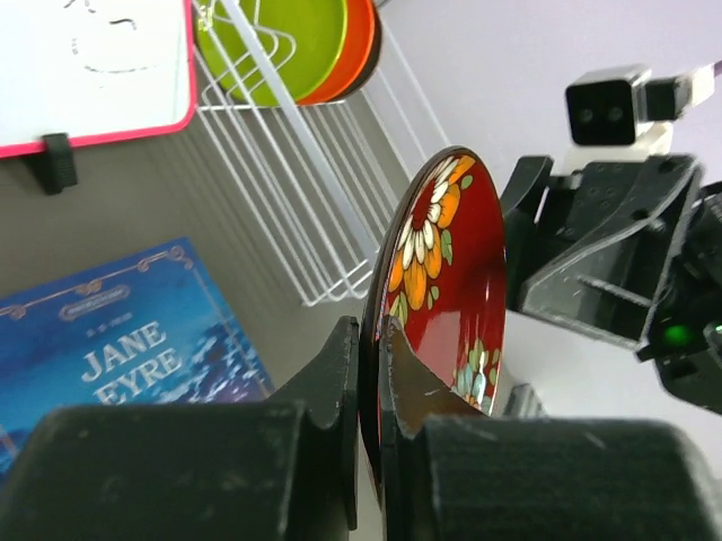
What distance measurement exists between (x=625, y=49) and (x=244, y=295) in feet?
2.024

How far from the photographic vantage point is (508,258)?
10.00 inches

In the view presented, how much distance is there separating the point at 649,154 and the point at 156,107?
316mm

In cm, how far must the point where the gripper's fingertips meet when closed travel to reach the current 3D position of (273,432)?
11.7

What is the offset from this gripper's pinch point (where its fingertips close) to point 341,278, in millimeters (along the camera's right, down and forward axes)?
(-28, -11, 324)

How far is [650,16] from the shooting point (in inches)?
23.02

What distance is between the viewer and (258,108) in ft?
1.526

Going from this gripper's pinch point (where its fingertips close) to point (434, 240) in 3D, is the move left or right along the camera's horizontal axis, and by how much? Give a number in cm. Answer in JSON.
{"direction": "right", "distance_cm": 2.8}

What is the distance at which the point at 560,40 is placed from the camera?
2.087ft

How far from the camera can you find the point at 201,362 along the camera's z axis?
0.282 m

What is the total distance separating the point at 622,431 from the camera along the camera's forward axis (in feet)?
0.106

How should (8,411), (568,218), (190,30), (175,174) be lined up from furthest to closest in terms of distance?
(175,174)
(190,30)
(568,218)
(8,411)

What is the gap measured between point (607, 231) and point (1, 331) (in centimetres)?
29.1

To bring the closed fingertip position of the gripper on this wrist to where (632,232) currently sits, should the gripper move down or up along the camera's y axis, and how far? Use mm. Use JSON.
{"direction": "up", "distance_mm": 37}

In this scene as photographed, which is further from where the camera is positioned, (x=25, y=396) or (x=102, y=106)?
(x=102, y=106)

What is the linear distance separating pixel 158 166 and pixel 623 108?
1.067 feet

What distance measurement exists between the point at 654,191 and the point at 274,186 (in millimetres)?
333

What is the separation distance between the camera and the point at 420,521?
0.113 feet

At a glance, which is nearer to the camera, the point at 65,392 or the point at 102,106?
the point at 65,392

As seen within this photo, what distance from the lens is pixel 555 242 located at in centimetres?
26.5

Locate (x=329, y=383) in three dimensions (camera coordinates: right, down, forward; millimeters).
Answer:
(-7, 23, 89)

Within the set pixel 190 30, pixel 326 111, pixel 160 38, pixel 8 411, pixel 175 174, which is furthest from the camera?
pixel 326 111

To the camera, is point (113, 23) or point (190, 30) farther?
point (190, 30)

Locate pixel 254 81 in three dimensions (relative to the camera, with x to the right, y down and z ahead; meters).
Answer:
(-0.109, -0.184, 0.426)

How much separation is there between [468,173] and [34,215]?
9.94 inches

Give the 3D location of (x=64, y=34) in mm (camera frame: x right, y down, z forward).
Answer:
(-171, -134, 247)

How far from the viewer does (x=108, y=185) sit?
0.305 meters
